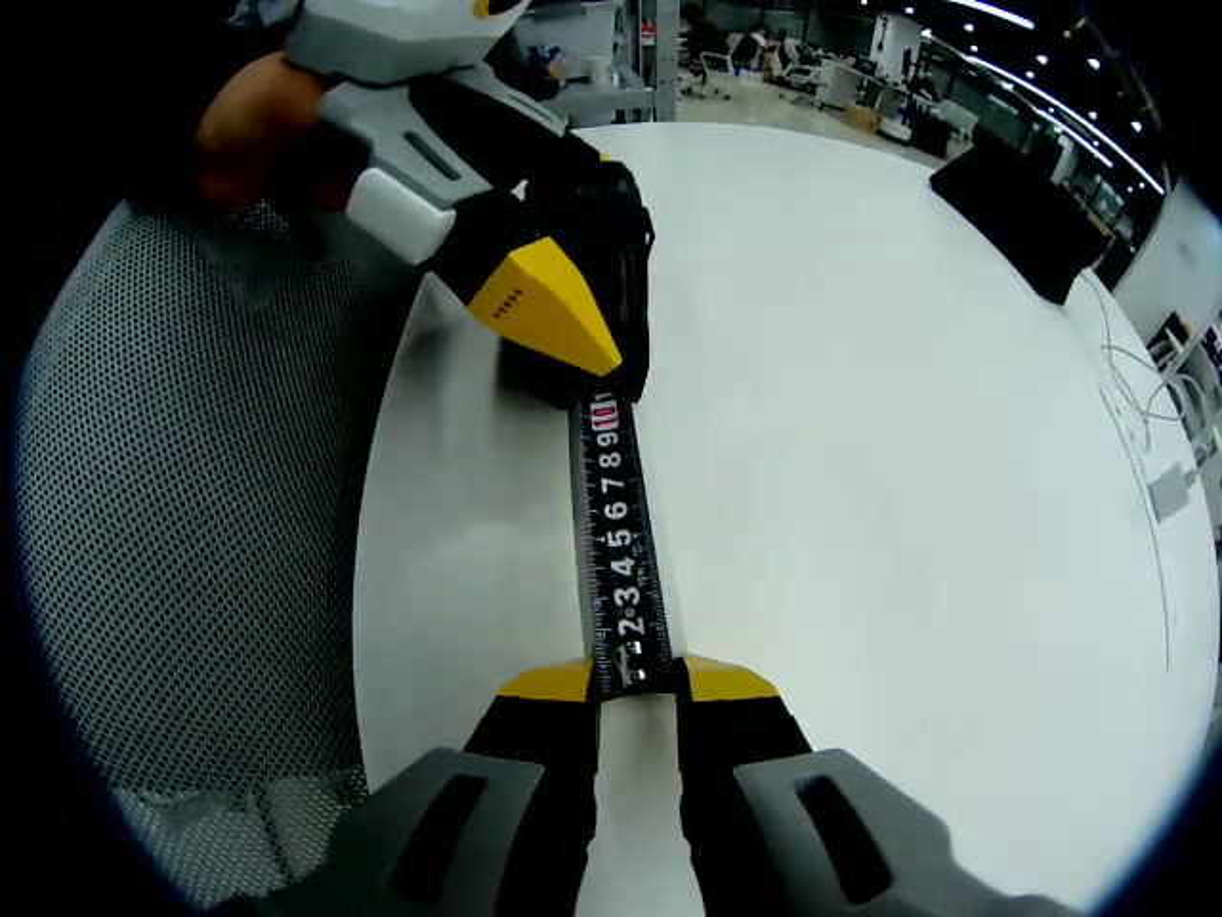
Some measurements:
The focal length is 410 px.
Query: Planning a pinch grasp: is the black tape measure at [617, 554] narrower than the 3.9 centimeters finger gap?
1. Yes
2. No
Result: 1.
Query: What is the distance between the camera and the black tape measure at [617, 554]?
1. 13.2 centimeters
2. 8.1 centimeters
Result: 1.
